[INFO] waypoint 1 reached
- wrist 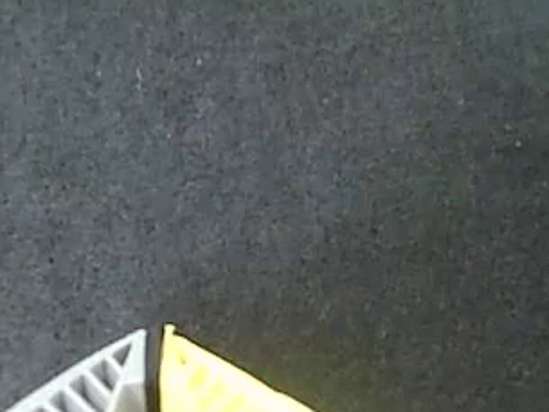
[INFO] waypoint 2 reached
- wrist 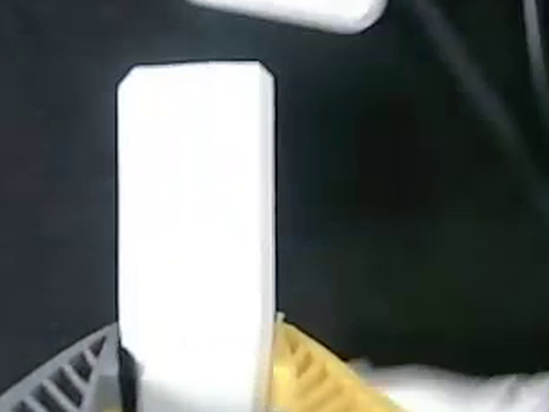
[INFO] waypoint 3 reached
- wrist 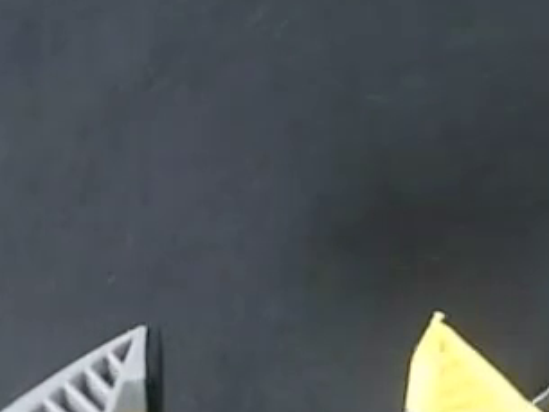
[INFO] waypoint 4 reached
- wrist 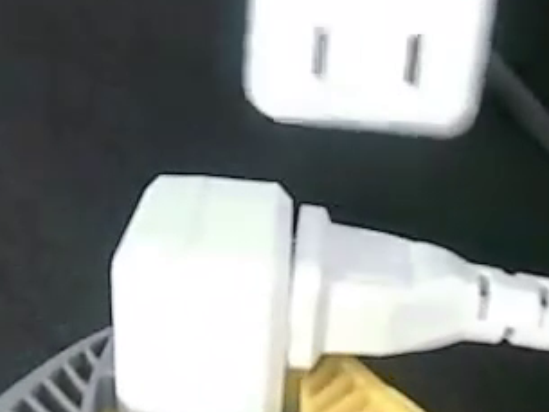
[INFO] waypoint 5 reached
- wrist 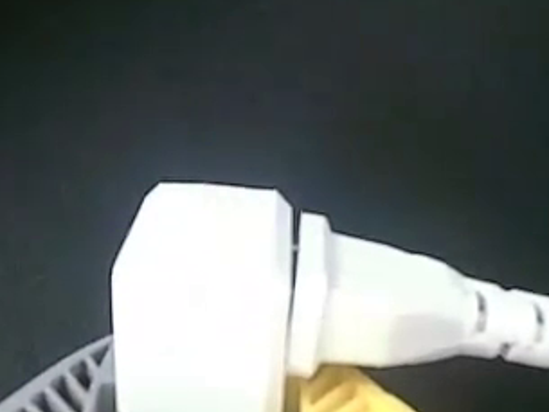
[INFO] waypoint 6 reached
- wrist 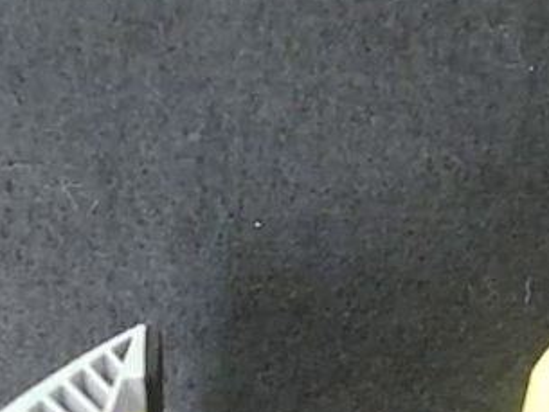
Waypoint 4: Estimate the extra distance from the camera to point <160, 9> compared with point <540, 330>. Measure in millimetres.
about 28 mm
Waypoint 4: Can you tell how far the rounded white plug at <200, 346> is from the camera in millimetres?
about 96 mm
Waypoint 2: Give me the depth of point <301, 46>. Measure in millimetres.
about 142 mm
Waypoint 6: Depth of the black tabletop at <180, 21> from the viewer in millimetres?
about 140 mm
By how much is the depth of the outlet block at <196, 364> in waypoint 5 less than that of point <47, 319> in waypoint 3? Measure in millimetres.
91 mm
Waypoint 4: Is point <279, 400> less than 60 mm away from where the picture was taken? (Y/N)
N
